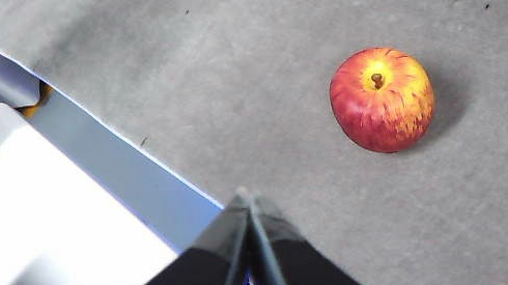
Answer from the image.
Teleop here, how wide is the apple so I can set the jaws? 2.7 in
